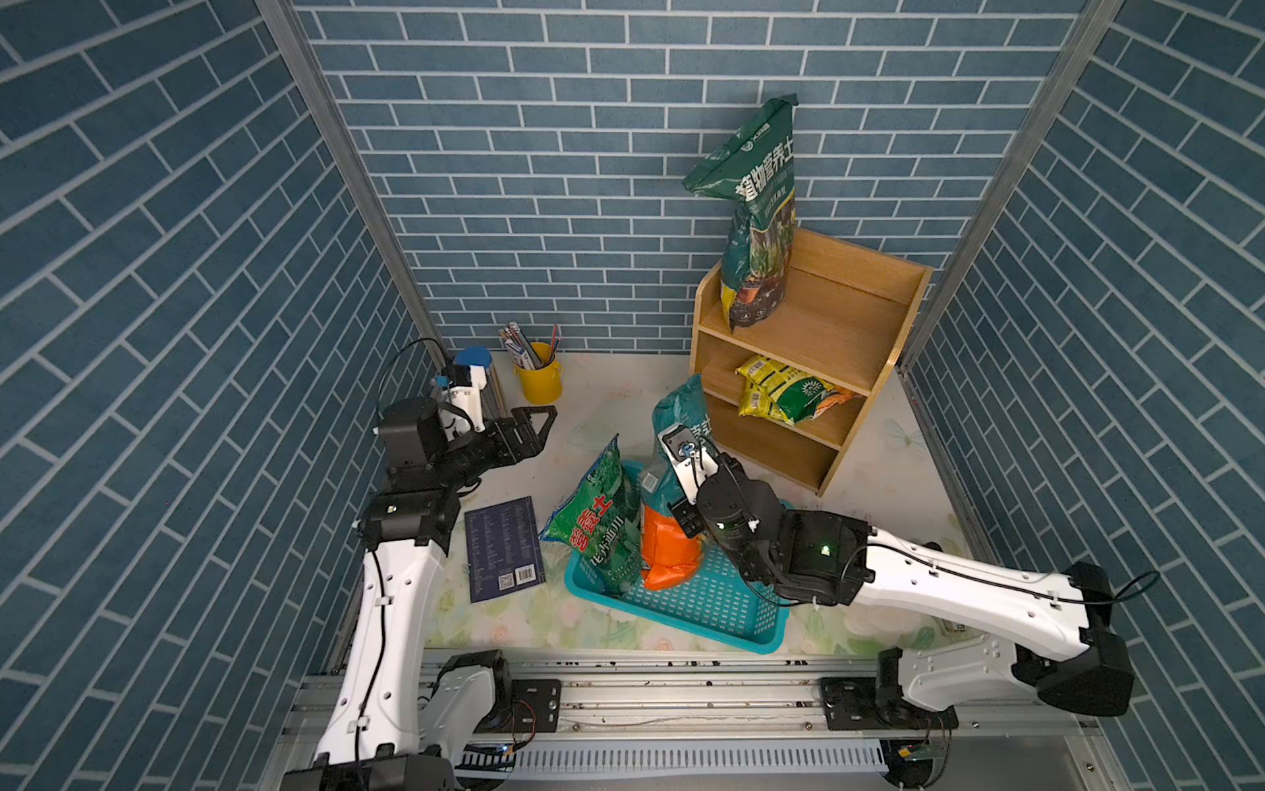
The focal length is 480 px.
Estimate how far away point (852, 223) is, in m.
0.985
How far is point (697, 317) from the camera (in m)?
0.833
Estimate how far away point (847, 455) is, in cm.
96.9
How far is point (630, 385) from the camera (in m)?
1.205
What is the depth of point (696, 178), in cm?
66.8
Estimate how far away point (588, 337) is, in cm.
122.4
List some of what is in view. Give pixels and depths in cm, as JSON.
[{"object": "yellow green fertilizer bag", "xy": [767, 387], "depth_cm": 89.1}]
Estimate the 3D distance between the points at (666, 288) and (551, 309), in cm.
27.8
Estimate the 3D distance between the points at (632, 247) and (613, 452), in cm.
46.2
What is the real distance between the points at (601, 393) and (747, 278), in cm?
53.4
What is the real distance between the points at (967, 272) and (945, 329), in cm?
13.6
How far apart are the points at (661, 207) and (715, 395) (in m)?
0.385
